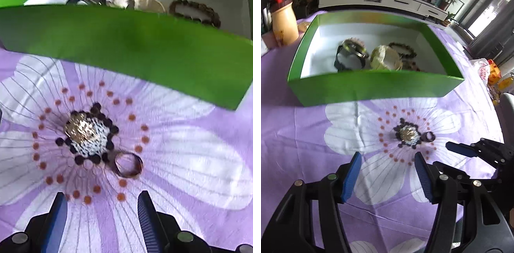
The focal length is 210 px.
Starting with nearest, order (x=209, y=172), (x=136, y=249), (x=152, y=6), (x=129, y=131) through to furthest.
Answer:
(x=136, y=249)
(x=209, y=172)
(x=129, y=131)
(x=152, y=6)

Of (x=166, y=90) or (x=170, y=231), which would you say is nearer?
(x=170, y=231)

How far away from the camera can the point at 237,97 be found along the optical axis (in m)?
0.155

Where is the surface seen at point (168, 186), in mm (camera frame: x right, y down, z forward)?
(30, 42, 146)

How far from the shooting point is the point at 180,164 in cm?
15.4

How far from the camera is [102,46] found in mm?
173

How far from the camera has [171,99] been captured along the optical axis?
181 mm

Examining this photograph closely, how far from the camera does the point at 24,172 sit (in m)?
0.158

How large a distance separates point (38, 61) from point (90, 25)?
0.317 ft

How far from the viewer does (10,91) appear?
0.667 feet

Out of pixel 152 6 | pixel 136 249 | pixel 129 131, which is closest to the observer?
pixel 136 249

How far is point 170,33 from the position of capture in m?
0.133

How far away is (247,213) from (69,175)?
0.459 ft

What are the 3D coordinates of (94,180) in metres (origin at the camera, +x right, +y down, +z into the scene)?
(-0.023, 0.040, 0.152)

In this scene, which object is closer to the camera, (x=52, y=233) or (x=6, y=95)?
(x=52, y=233)

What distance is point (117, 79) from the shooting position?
196 mm

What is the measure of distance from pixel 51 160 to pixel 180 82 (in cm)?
12.5

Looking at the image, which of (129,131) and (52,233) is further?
(129,131)

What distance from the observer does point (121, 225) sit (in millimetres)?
135

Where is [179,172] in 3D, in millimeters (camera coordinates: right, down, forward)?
(39, 33, 150)

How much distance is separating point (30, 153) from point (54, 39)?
0.365 feet

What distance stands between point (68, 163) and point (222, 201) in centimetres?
12.2
